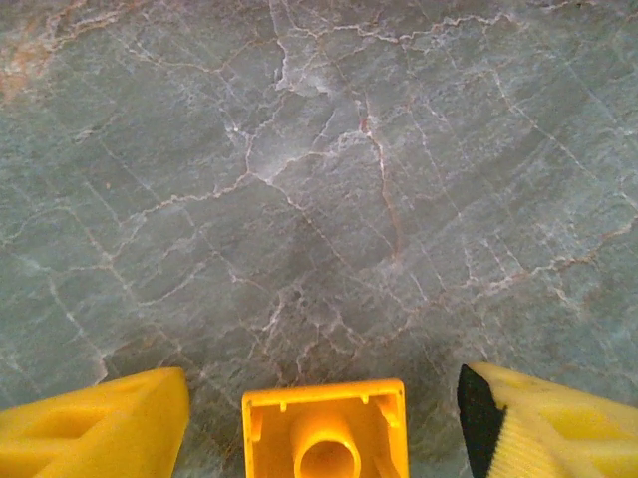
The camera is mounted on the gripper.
Looking through the camera, the yellow brick located at (324, 442) is about 82 mm away.
The depth at the spot at (578, 298) is 106 mm.
From where the picture was taken, the spot at (416, 245) is about 102 mm away.
Looking through the camera, the spot at (470, 185) is about 103 mm away.
Along the camera's viewing axis, the spot at (460, 442) is 102 mm out.
The spot at (210, 283) lies at roughly 96 mm from the camera.
Looking through the camera, the spot at (360, 101) is about 101 mm away.
